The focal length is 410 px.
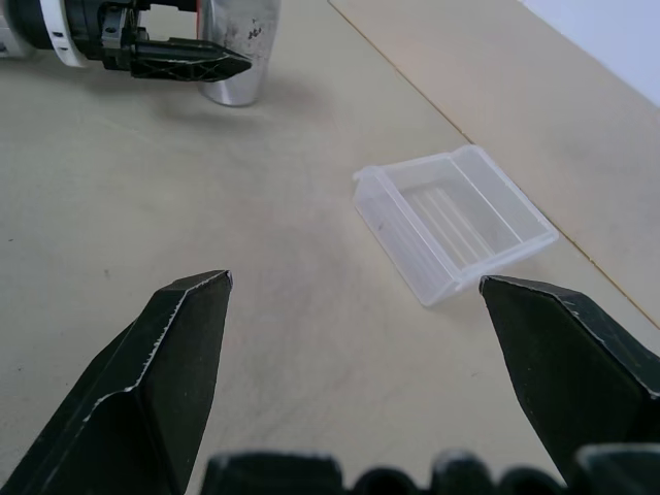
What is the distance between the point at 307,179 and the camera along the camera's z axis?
294 millimetres

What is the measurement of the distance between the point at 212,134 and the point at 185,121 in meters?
0.022

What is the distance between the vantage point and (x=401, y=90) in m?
0.401

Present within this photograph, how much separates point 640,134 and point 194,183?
532 millimetres

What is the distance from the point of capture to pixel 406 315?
0.820ft

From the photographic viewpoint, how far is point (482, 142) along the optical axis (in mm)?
385

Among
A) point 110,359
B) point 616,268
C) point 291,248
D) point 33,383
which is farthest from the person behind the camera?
point 616,268

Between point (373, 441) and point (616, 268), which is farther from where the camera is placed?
point (616, 268)

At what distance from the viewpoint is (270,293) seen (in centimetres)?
23.2

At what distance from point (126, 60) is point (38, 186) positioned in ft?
0.309

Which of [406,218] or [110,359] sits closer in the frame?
[110,359]

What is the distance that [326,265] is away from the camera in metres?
0.255

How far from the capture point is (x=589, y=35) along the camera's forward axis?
22.81 inches

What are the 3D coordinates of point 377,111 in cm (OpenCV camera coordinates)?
(4.8, -12.3, 36.8)

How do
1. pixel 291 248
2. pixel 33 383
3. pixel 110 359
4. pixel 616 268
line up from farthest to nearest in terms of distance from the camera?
1. pixel 616 268
2. pixel 291 248
3. pixel 33 383
4. pixel 110 359

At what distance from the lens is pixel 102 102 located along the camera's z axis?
0.278m

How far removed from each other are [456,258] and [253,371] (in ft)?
0.545

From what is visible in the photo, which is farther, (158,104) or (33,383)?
(158,104)

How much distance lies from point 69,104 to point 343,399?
0.846 ft

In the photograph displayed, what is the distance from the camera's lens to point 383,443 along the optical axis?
20.0cm

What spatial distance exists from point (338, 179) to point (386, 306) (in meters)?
0.105

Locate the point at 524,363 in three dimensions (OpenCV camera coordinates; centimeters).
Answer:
(4.1, 2.4, 8.4)

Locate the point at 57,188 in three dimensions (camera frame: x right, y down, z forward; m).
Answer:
(-0.154, -0.034, 0.230)
